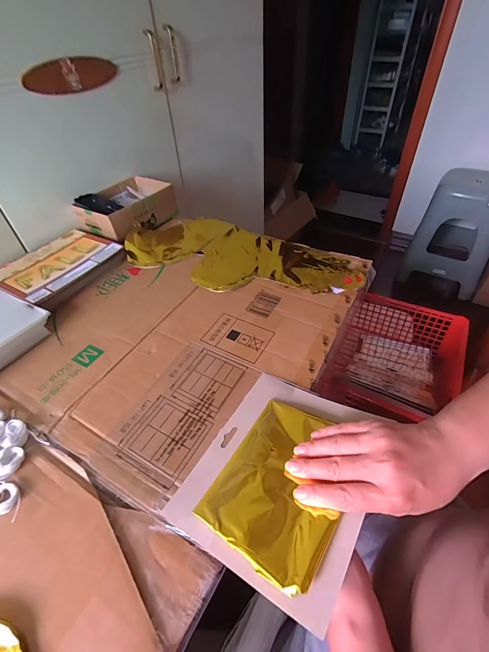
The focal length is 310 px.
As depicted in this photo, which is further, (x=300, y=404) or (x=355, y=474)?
(x=300, y=404)

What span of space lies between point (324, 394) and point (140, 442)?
1.577ft

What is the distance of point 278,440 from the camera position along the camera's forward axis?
0.332m

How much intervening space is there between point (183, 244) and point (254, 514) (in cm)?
57.4

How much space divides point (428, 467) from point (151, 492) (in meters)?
0.257

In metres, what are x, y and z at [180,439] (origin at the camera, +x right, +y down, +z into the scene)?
(-0.073, 0.128, 0.353)

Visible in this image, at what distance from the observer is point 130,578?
0.875 ft

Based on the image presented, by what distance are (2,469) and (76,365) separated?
0.145 meters

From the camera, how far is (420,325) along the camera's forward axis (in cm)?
91.5

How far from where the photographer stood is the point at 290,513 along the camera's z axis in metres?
0.274

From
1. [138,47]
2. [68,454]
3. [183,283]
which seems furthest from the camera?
[138,47]

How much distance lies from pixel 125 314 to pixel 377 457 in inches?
16.15

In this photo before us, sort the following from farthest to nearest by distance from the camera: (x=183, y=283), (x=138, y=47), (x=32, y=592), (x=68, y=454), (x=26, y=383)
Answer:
(x=138, y=47) > (x=183, y=283) > (x=26, y=383) > (x=68, y=454) > (x=32, y=592)

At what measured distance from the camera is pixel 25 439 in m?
0.357

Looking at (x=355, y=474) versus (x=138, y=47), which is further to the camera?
(x=138, y=47)

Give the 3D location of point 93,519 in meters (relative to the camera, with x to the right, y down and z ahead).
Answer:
(-0.145, 0.185, 0.300)

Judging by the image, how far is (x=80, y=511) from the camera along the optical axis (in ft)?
1.000

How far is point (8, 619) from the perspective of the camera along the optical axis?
0.818ft

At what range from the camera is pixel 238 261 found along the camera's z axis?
22.96 inches

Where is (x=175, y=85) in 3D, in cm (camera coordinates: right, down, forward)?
(-17.5, -61.0, 79.2)

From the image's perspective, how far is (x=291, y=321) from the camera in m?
0.480

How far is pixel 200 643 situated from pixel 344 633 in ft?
0.872

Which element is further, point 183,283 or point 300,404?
point 183,283
